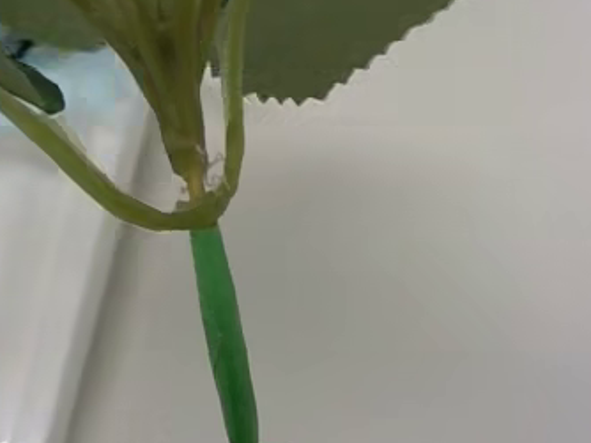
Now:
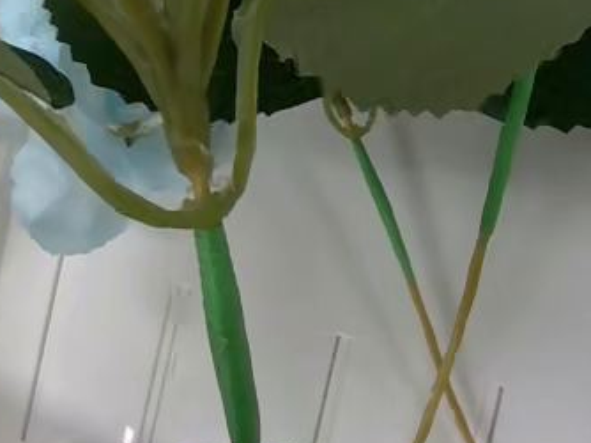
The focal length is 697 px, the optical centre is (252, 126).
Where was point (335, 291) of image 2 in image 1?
out of view
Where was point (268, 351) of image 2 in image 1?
out of view
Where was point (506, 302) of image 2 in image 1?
out of view
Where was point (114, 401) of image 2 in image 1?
out of view
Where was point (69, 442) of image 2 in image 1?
out of view
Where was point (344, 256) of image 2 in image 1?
out of view
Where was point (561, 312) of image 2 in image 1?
out of view
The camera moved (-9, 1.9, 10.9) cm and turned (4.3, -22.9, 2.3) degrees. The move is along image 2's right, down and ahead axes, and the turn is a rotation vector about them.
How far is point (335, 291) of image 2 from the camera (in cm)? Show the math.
In image 1: out of view, so can't triangulate
Depth ≈ 22.8 cm
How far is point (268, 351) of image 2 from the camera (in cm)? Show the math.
In image 1: out of view, so can't triangulate
Depth ≈ 23.3 cm
